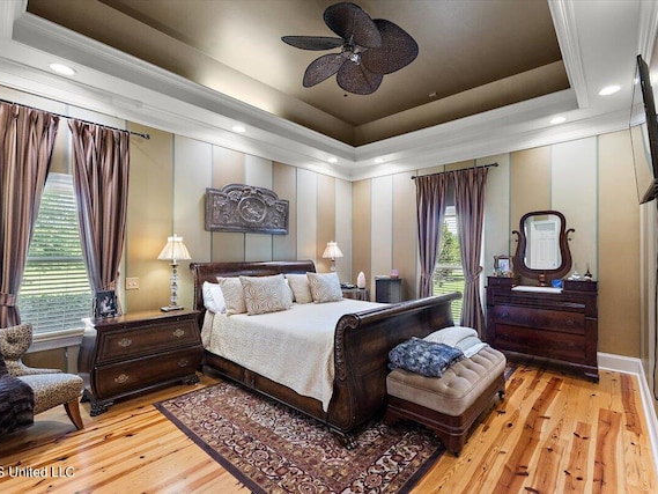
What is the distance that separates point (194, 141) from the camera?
4.12 metres

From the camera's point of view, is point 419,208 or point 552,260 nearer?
point 552,260

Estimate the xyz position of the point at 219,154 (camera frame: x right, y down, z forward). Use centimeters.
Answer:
(-141, -120, 435)

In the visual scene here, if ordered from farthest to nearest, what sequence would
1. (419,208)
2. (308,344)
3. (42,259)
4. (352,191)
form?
(352,191) → (419,208) → (42,259) → (308,344)

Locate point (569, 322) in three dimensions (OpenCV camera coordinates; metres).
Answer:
(2.61, 0.81, 3.46)

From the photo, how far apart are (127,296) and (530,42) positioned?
4.98 m

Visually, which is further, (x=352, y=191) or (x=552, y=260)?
(x=352, y=191)

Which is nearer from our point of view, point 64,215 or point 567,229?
point 64,215

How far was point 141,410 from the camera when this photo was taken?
294 cm

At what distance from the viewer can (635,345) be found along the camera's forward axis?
350 cm

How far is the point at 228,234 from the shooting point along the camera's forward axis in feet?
14.5

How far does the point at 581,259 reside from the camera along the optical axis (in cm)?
381

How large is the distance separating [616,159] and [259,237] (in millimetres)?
4483

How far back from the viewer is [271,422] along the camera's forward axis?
2672 mm

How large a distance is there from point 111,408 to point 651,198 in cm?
446

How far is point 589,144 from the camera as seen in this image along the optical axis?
377 cm

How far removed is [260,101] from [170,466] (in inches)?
162

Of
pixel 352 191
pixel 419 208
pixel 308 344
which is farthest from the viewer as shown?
pixel 352 191

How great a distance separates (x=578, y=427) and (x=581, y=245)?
7.28 feet

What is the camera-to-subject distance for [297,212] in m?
5.25

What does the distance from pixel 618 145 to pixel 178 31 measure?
489 cm

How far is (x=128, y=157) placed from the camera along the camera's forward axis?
11.6ft

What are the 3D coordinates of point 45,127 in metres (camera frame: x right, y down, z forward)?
(-2.51, -1.06, 3.05)
